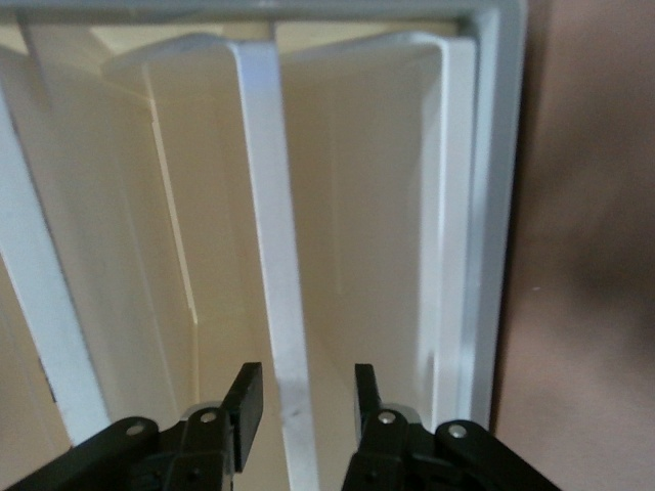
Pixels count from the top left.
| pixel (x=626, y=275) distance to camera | 11.5 cm |
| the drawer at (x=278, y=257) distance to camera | 12.4 cm |
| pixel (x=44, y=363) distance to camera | 11.2 cm |
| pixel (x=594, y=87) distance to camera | 11.8 cm |
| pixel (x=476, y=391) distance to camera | 17.1 cm |
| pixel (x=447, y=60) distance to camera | 13.5 cm |
